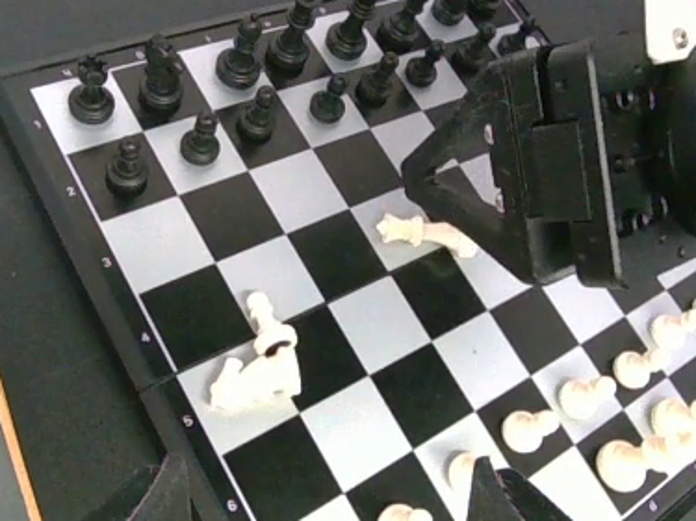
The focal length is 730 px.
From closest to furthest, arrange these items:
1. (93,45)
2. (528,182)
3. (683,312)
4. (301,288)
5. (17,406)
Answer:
(528,182)
(17,406)
(301,288)
(93,45)
(683,312)

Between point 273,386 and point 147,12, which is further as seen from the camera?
point 147,12

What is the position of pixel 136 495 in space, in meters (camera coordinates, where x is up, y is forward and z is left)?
(-0.026, 0.079, 0.023)

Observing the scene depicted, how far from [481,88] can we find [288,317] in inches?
4.42

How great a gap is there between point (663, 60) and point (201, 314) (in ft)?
0.559

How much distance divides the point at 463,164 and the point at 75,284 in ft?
0.581

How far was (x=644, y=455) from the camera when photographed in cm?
29.5

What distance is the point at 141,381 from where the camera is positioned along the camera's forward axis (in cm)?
24.7

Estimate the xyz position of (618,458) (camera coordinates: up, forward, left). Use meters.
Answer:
(-0.077, 0.285, -0.105)

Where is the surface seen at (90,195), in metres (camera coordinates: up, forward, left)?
(0.024, 0.270, 0.097)

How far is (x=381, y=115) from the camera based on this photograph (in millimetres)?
333

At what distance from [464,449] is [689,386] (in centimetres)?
11.9

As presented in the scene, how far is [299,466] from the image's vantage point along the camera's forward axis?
0.252 metres

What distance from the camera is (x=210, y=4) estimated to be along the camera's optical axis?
1.148 ft

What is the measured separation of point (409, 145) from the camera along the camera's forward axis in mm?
331

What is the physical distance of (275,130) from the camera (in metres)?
0.310

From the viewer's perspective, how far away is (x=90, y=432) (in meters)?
0.248

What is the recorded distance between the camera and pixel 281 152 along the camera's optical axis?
0.306 m

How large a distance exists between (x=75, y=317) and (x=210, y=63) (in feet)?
0.409

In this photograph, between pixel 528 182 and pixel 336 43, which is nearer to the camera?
pixel 528 182

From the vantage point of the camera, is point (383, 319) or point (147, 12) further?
point (147, 12)

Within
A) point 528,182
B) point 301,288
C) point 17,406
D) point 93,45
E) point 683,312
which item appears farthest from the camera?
point 683,312

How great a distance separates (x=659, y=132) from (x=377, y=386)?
135mm
